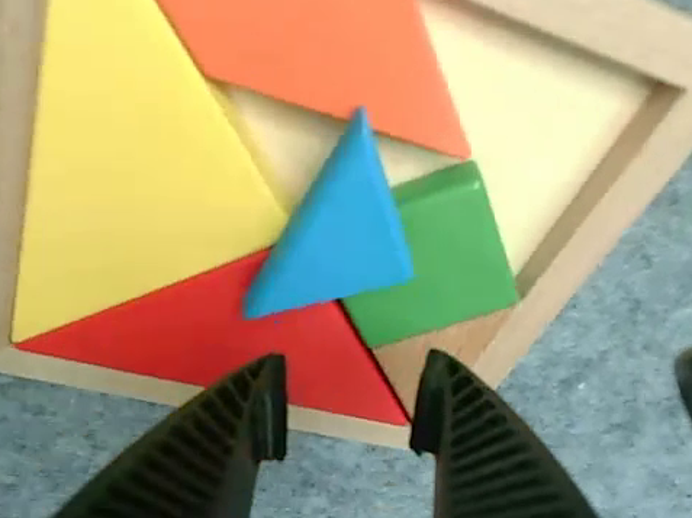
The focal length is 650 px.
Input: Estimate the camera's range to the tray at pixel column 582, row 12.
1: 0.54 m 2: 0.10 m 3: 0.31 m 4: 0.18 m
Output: 2: 0.10 m
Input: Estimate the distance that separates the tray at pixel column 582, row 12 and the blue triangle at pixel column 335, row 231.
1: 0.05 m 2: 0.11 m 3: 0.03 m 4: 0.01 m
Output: 1: 0.05 m
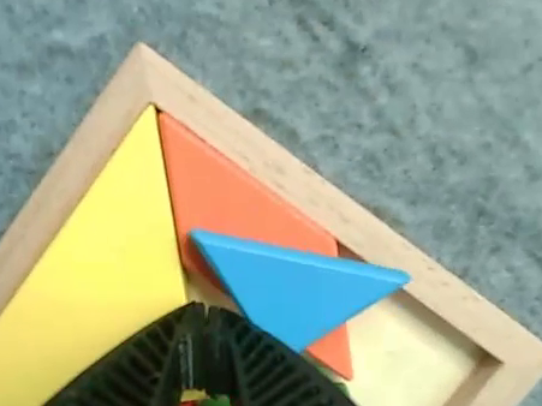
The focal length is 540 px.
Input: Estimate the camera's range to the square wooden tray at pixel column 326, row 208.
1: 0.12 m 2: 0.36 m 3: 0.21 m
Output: 1: 0.12 m
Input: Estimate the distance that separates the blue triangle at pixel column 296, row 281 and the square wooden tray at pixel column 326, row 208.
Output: 0.02 m.
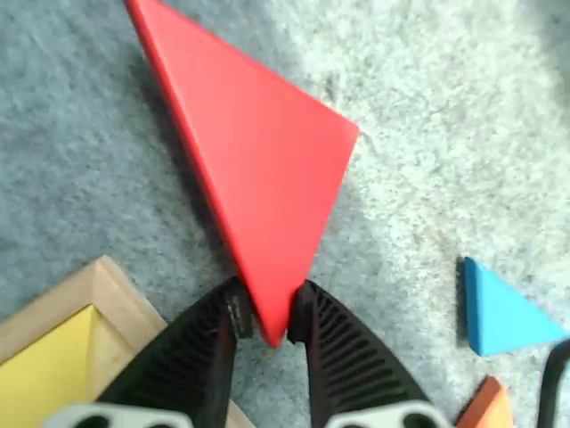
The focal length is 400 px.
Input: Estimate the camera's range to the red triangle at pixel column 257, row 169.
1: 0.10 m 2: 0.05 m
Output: 1: 0.10 m
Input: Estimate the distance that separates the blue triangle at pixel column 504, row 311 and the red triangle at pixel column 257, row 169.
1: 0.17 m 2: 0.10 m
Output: 2: 0.10 m
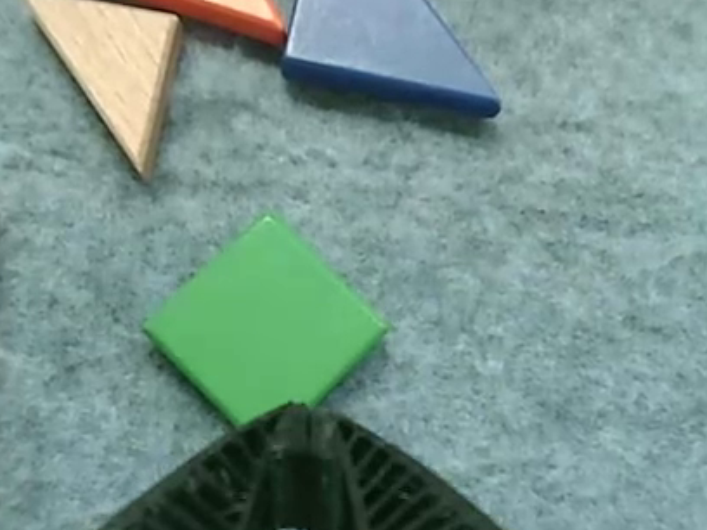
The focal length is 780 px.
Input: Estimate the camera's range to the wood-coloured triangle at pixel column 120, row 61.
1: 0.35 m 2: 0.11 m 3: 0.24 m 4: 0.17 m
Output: 4: 0.17 m
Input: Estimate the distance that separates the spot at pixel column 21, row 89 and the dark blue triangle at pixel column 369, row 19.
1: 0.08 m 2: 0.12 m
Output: 1: 0.08 m
